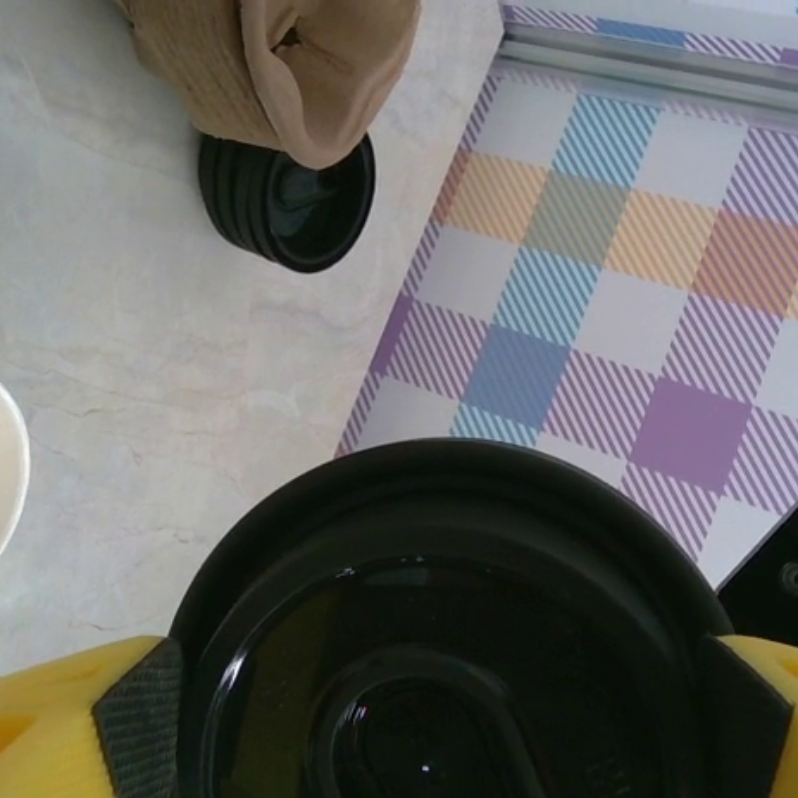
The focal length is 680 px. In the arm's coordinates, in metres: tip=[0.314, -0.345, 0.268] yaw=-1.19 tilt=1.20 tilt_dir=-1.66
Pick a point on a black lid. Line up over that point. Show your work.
Black lid: at (445, 633)
Spot straight below the gripper: (438, 671)
Gap right in the image ≈ 0.002 m
Gap up in the image ≈ 0.010 m
Image right, in the arm's axes = (cos(yaw), sin(yaw)) = (cos(-1.19), sin(-1.19)) = (0.372, -0.928)
Image up, in the arm's axes = (-sin(yaw), cos(yaw)) = (0.928, 0.372)
Move = gap right × image right + gap up × image up = 0.002 × (0.372, -0.928) + 0.010 × (0.928, 0.372) = (0.010, 0.002) m
Target = tip + move = (0.314, -0.345) + (0.010, 0.002) = (0.324, -0.343) m
Distance to move = √(0.010² + 0.002²) = 0.010 m
Lined up before the move (within 0.02 m)? 0.010 < 0.02, so yes
